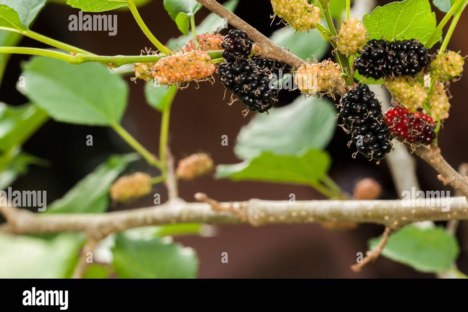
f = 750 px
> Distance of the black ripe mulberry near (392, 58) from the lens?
24.3 cm
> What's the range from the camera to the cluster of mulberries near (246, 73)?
23.6 cm
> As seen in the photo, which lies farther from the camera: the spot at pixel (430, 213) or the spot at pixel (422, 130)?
the spot at pixel (430, 213)
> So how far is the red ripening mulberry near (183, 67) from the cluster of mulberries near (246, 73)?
2.0 cm
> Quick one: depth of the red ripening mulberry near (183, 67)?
23.3 cm
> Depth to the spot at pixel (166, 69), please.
23.4 cm
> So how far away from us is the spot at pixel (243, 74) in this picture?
23.6 cm
